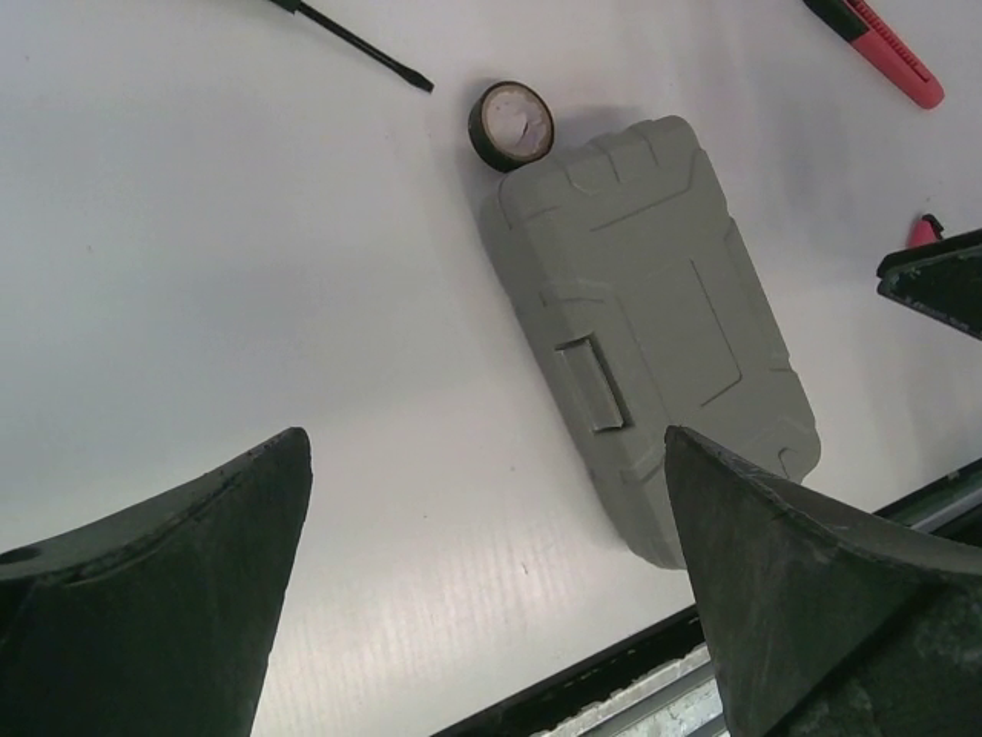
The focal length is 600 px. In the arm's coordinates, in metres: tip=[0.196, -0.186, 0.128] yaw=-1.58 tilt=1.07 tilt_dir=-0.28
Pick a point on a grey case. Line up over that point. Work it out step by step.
Grey case: pixel (616, 246)
Spot straight below the gripper: (369, 447)
Offset right in the picture ≈ 0.096 m
Offset up in the picture ≈ 0.087 m
Picture right, in the arm's axes = (cos(yaw), sin(yaw)) = (cos(-1.58), sin(-1.58)) = (-0.009, -1.000)
Picture up, in the arm's axes = (-sin(yaw), cos(yaw)) = (1.000, -0.009)
Move = offset right · picture right + offset up · picture up = 0.096 · (-0.009, -1.000) + 0.087 · (1.000, -0.009) = (0.086, -0.097) m
Target = tip + move = (0.196, -0.186) + (0.086, -0.097) = (0.282, -0.283) m
Length of the move = √(0.086² + (-0.097)²) = 0.130 m
Lined up already (within 0.02 m)? 0.130 ≥ 0.02, so no
